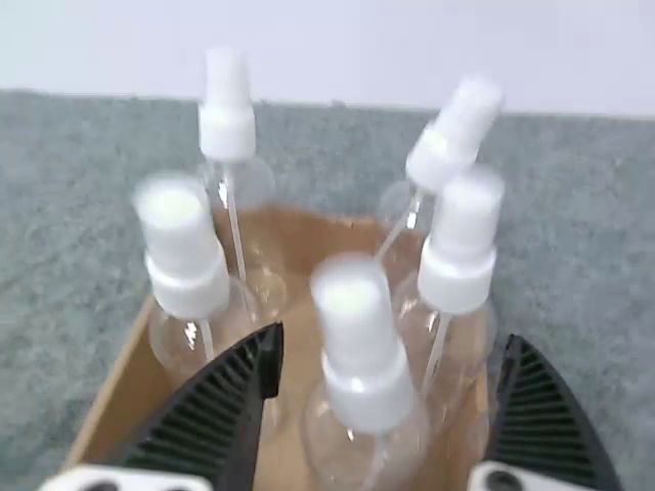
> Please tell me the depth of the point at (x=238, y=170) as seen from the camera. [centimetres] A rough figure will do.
23
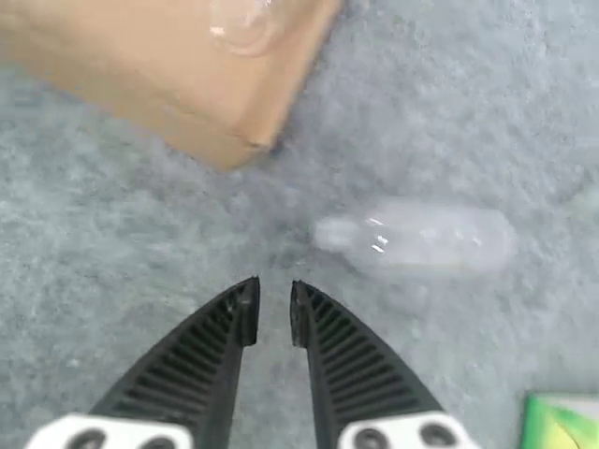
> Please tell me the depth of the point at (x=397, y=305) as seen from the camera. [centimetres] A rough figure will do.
24
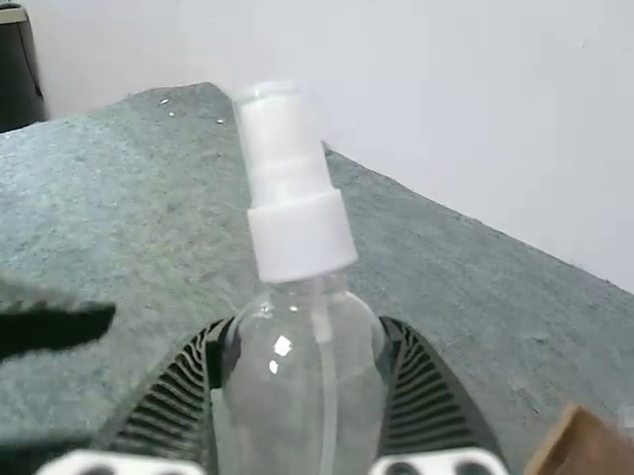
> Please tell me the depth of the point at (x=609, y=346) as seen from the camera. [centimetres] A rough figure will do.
35
